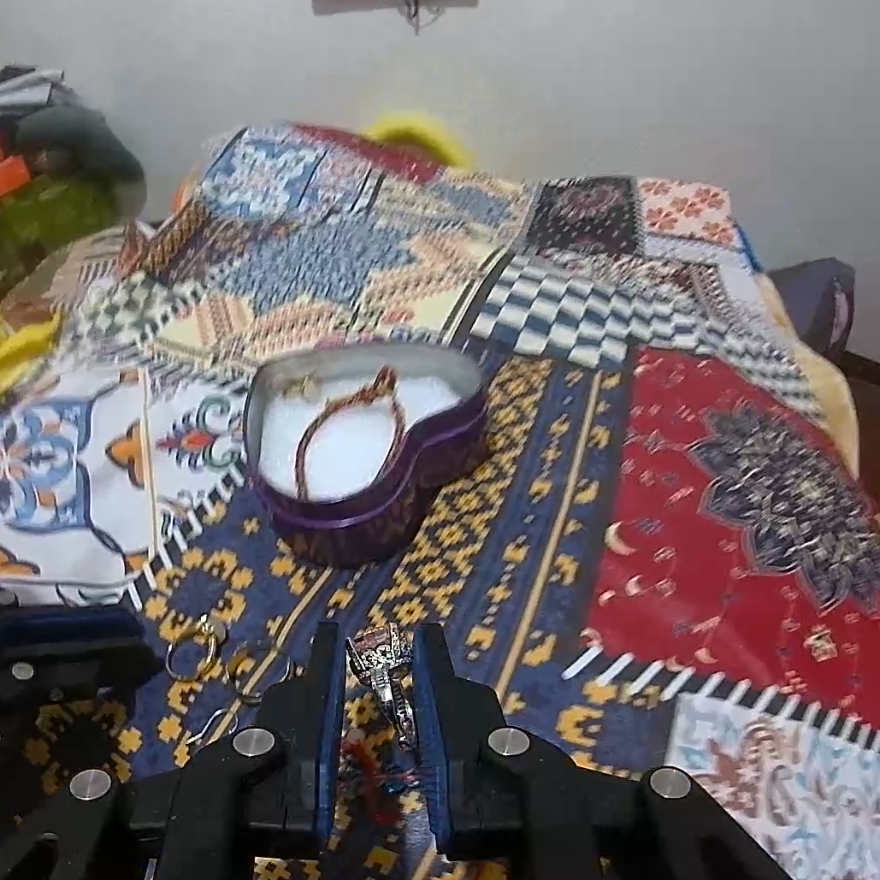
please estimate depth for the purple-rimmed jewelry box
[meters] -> 0.174 m
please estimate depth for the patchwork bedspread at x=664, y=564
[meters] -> 0.158 m
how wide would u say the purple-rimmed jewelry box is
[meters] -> 0.091 m
